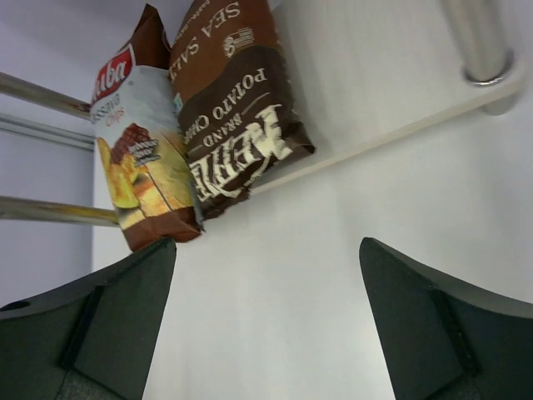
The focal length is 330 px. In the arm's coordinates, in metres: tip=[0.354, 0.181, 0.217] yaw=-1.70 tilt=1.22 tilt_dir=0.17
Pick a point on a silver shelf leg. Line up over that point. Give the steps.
Silver shelf leg: pixel (475, 20)
Where the gripper would land: (408, 263)
Error right in the image: about 0.090 m
Error up in the image: about 0.117 m
Image right, in the arm's axes = (cos(yaw), sin(yaw)) = (cos(-1.70), sin(-1.70)) = (-0.129, -0.992)
Image up, in the arm's axes = (-sin(yaw), cos(yaw)) = (0.992, -0.129)
Move = error right * image right + error up * image up = 0.090 * (-0.129, -0.992) + 0.117 * (0.992, -0.129) = (0.104, -0.104) m
New position = tip + move = (0.354, 0.181) + (0.104, -0.104) = (0.458, 0.077) m
Length of the move = sqrt(0.104^2 + (-0.104)^2) = 0.147 m
Lined up before moving (within 0.02 m)? 0.147 >= 0.02, so no
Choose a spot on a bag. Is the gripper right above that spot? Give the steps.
Bag: pixel (139, 137)
Where the gripper would land: (408, 263)
Error right in the image: about -0.230 m
Error up in the image: about 0.144 m
Image right, in the arm's axes = (cos(yaw), sin(yaw)) = (cos(-1.70), sin(-1.70)) = (-0.129, -0.992)
Image up, in the arm's axes = (-sin(yaw), cos(yaw)) = (0.992, -0.129)
Move = error right * image right + error up * image up = -0.230 * (-0.129, -0.992) + 0.144 * (0.992, -0.129) = (0.173, 0.210) m
New position = tip + move = (0.354, 0.181) + (0.173, 0.210) = (0.527, 0.391) m
Length of the move = sqrt(0.173^2 + 0.210^2) = 0.272 m
Lined up (within 0.02 m)? 0.272 >= 0.02, so no
